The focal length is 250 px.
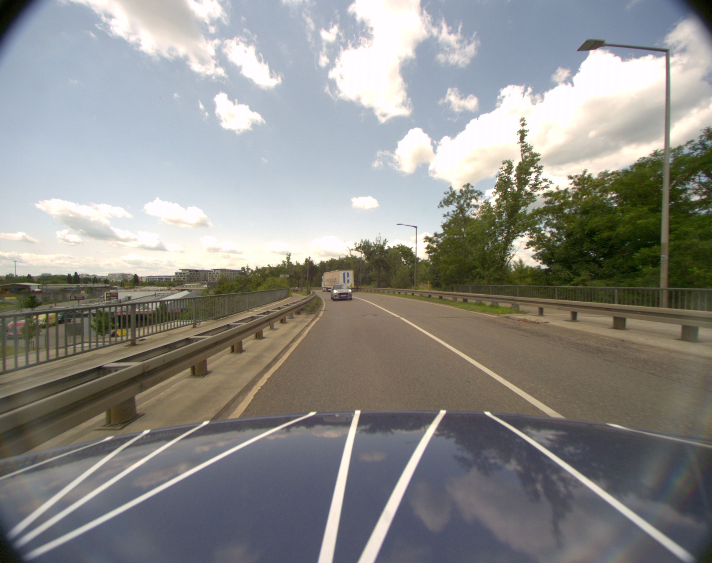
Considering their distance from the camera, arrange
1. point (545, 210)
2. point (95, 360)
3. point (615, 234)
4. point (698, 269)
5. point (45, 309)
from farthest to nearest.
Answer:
point (45, 309), point (545, 210), point (615, 234), point (698, 269), point (95, 360)

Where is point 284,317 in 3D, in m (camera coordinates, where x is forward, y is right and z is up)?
(8.29, -2.35, -1.18)

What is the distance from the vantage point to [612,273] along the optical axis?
12.8 meters

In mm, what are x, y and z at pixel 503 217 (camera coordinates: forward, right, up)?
(15447, 9054, 3938)

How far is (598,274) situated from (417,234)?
794 inches

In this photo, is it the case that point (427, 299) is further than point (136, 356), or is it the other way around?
point (427, 299)

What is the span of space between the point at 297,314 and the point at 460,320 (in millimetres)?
7137

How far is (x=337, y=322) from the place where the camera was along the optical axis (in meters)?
11.0

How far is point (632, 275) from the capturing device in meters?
12.0

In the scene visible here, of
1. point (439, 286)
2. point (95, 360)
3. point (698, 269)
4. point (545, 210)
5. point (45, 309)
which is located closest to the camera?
point (95, 360)

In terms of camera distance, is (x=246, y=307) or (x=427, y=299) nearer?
(x=246, y=307)

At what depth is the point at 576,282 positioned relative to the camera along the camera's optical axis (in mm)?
13942

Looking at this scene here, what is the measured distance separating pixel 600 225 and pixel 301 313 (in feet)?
46.7

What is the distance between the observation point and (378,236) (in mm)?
37499

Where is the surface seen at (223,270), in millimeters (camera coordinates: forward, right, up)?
(25135, -13080, 1029)

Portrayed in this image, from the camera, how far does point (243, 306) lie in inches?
484

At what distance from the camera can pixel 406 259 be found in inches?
2473

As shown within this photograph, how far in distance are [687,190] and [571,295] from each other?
6017mm

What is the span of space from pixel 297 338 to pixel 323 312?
7509mm

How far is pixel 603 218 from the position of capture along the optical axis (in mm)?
13329

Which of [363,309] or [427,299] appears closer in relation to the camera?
[363,309]

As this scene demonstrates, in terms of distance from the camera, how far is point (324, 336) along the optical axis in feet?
26.7

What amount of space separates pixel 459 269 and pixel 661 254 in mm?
14879
